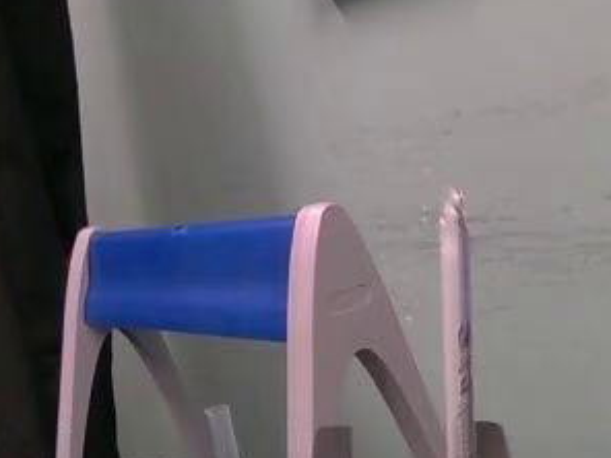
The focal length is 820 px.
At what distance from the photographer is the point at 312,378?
0.42 meters

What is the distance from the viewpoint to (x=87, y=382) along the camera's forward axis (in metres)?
0.65

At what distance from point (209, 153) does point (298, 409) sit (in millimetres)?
830

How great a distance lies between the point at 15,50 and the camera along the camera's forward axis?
1250mm

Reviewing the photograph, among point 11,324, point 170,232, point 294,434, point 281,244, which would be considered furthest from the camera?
point 11,324

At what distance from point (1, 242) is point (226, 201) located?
33.2 centimetres

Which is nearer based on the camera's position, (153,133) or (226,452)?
(226,452)

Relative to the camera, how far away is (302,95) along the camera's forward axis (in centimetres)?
102.2

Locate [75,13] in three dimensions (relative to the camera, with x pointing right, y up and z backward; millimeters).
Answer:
(-411, 388, -1459)

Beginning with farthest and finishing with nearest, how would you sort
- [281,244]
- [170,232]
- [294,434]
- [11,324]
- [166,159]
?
[166,159], [11,324], [170,232], [281,244], [294,434]

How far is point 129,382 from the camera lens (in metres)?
1.51

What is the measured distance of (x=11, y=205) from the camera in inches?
39.66

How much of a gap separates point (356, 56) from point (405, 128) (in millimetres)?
110

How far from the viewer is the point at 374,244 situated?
973mm

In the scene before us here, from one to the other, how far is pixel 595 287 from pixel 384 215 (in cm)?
28.0

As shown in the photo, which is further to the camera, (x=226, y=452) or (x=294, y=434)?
(x=226, y=452)

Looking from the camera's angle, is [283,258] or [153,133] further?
[153,133]

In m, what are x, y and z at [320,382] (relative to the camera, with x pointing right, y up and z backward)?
(0.009, -0.078, -0.423)

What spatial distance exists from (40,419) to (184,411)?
37.0 centimetres

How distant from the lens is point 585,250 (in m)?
0.74

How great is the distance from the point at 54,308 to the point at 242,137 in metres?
0.33

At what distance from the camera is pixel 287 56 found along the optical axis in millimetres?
1026

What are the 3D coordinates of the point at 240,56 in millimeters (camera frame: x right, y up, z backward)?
(-88, 237, -1107)
